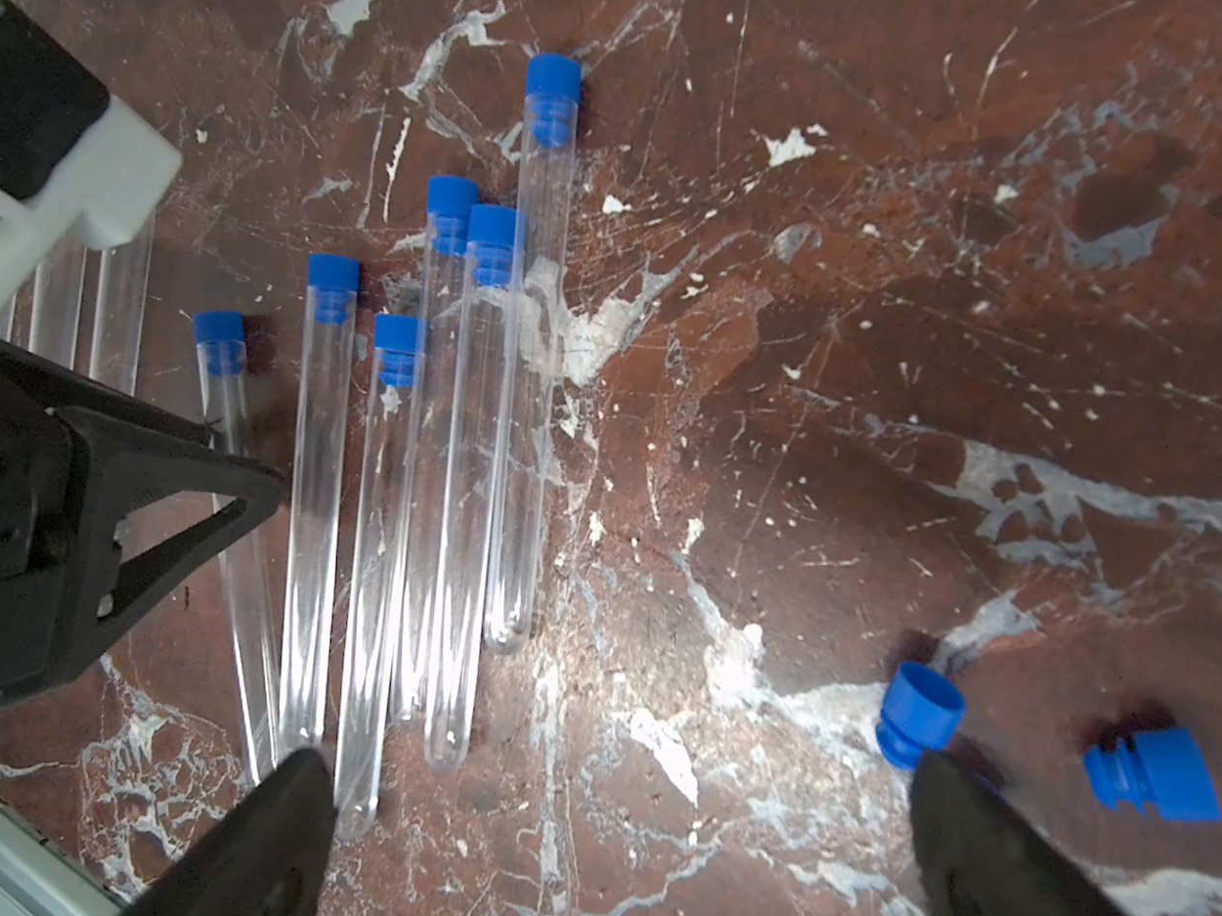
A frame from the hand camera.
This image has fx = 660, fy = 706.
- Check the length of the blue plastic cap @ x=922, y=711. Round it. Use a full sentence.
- The real-world length of the blue plastic cap @ x=922, y=711 comes to approximately 2 centimeters.
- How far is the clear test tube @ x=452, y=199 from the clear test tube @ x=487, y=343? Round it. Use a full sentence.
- The direct distance between the clear test tube @ x=452, y=199 and the clear test tube @ x=487, y=343 works out to 4 centimeters.
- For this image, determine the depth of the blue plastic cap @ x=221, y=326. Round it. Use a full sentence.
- From where the picture was taken, the blue plastic cap @ x=221, y=326 is about 23 centimeters away.
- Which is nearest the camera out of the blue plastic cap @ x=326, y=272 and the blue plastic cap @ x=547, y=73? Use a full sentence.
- Between the blue plastic cap @ x=326, y=272 and the blue plastic cap @ x=547, y=73, the one more in the foreground is the blue plastic cap @ x=547, y=73.
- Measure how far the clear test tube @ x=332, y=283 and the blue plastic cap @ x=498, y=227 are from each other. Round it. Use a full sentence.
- The clear test tube @ x=332, y=283 and the blue plastic cap @ x=498, y=227 sit about 6 centimeters from each other.
